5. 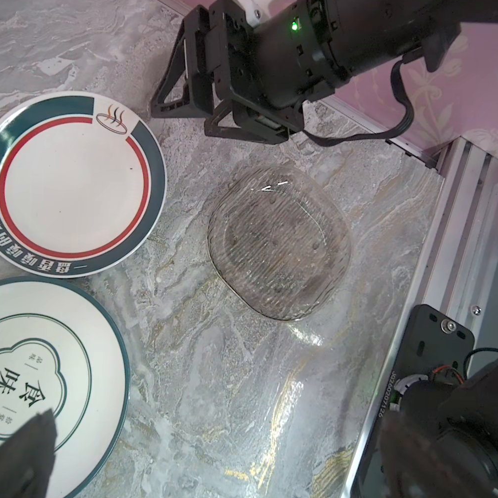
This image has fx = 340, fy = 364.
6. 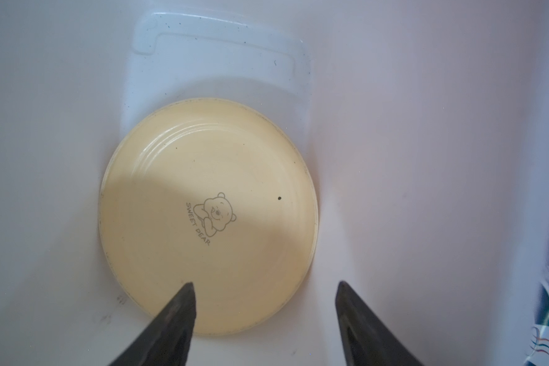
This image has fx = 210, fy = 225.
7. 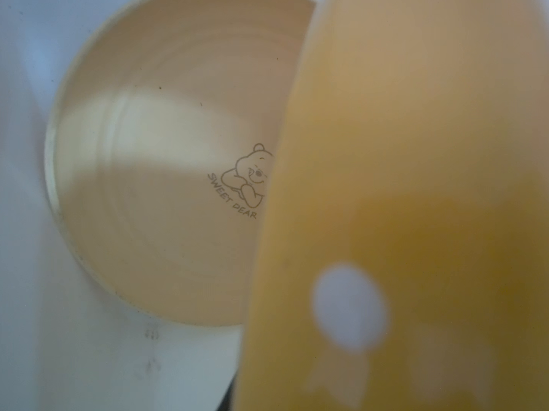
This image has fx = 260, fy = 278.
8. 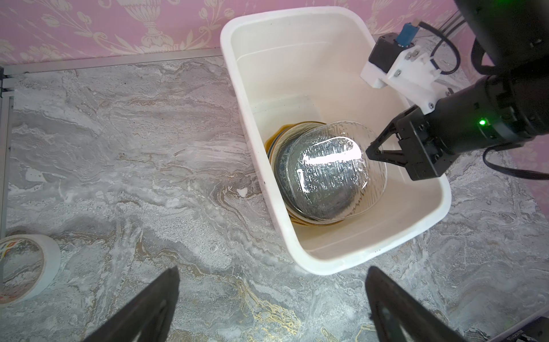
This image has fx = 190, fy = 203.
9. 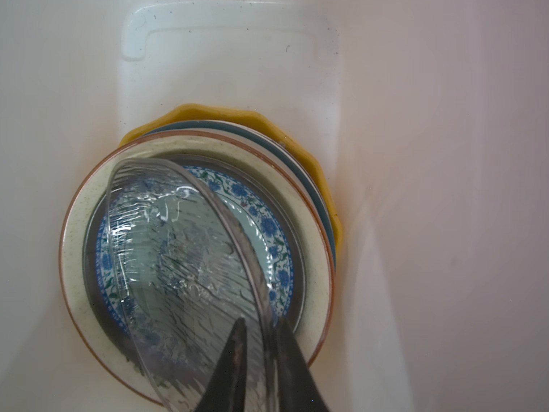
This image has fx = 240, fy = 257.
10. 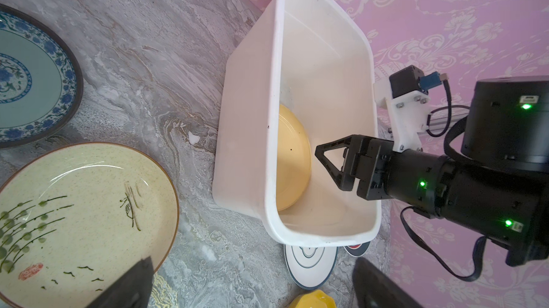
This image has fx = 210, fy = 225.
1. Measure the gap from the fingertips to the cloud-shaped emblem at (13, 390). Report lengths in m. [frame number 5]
0.275 m
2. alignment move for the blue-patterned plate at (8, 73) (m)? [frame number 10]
left: 0.271 m / up: 0.057 m
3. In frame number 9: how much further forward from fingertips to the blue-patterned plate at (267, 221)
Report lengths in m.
0.071 m
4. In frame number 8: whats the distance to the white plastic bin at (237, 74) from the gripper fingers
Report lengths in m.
0.224 m
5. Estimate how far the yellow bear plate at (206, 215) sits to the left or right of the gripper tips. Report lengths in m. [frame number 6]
left: 0.051 m
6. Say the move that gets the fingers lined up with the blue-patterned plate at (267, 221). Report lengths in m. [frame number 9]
right: 0.007 m / up: 0.001 m
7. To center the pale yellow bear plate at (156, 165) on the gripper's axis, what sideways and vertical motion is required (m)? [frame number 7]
left: 0.078 m / up: 0.035 m
